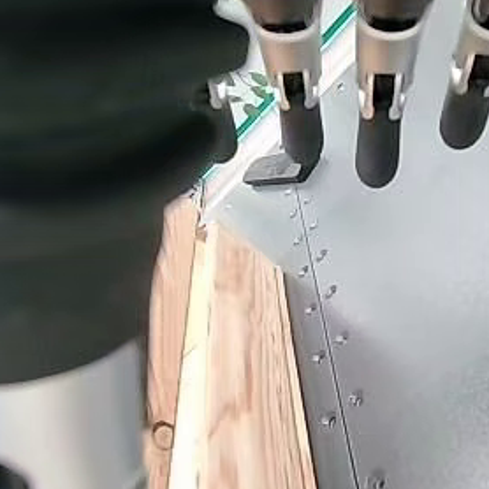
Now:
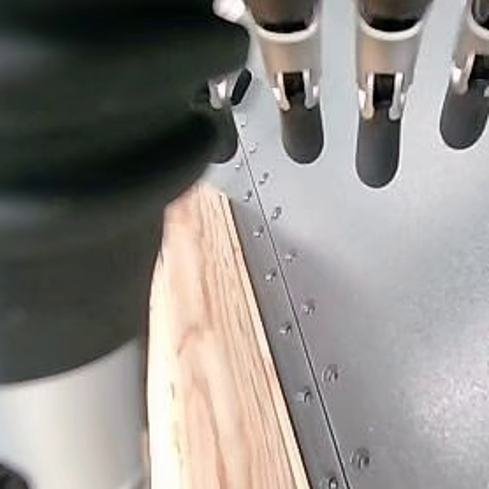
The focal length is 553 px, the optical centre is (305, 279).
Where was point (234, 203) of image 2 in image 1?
[289, 277]
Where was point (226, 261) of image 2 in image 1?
[273, 336]
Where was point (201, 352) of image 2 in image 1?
[234, 437]
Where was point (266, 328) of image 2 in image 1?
[308, 416]
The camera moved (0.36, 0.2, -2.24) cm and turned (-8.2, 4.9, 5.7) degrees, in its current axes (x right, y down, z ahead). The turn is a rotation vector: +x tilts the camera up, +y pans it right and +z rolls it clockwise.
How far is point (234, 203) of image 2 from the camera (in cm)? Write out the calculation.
Same point in image 1: (289, 277)
Lens distortion: small
Corrected for the turn = (289, 277) rotated by (8.2, -4.9, -5.7) degrees = (237, 201)
Parallax in x = 237 - 234 = 3 px, too small to triangulate
Estimated depth ≈ 44.8 cm
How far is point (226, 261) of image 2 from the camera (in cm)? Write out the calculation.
Same point in image 1: (273, 336)
Lens distortion: small
Corrected for the turn = (273, 336) rotated by (8.2, -4.9, -5.7) degrees = (227, 262)
Parallax in x = 227 - 226 = 1 px, too small to triangulate
Estimated depth ≈ 36.3 cm
